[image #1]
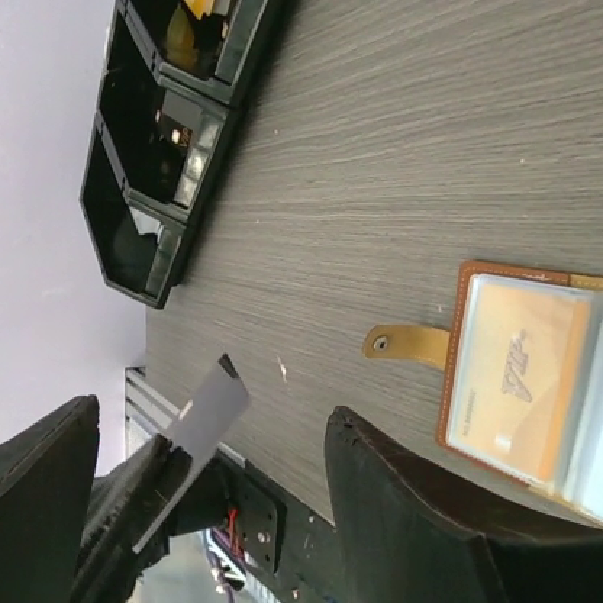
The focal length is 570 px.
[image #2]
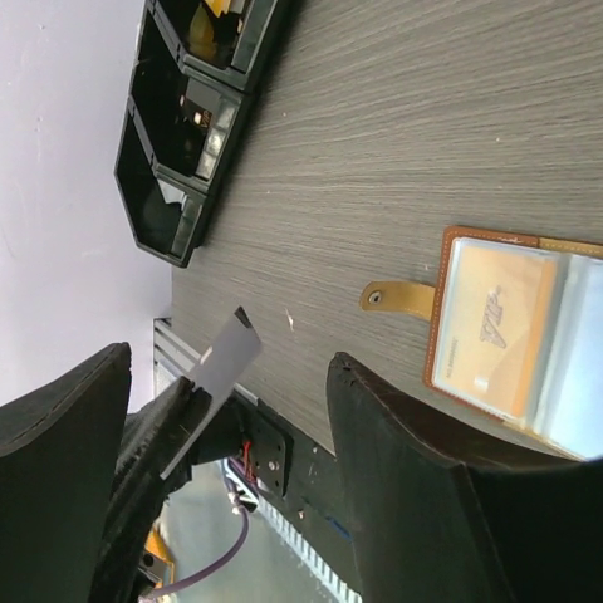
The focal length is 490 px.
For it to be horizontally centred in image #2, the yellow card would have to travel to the left.
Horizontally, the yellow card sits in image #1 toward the right.
